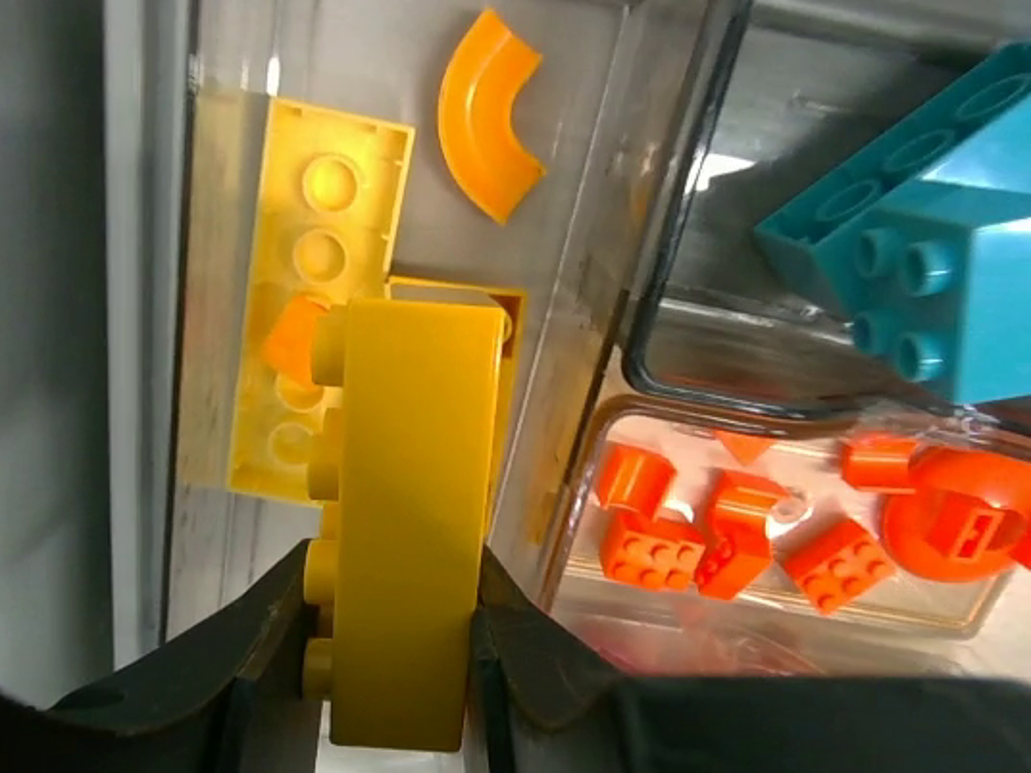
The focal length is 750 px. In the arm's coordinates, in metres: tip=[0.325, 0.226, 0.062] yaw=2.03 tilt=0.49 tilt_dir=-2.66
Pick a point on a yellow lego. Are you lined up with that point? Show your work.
Yellow lego: pixel (404, 450)
Where the gripper would land: (391, 554)
Error right in the picture ≈ 0.004 m
Error up in the picture ≈ 0.038 m
Picture right, in the arm's axes = (cos(yaw), sin(yaw)) = (cos(2.03), sin(2.03)) = (-0.443, 0.896)
Picture up, in the arm's axes = (-sin(yaw), cos(yaw)) = (-0.896, -0.443)
Move = error right × picture right + error up × picture up = 0.004 × (-0.443, 0.896) + 0.038 × (-0.896, -0.443) = (-0.036, -0.013) m
Target = tip + move = (0.325, 0.226) + (-0.036, -0.013) = (0.289, 0.213) m
Distance to move = √((-0.036)² + (-0.013)²) = 0.038 m
Lined up (within 0.02 m)? 0.038 ≥ 0.02, so no
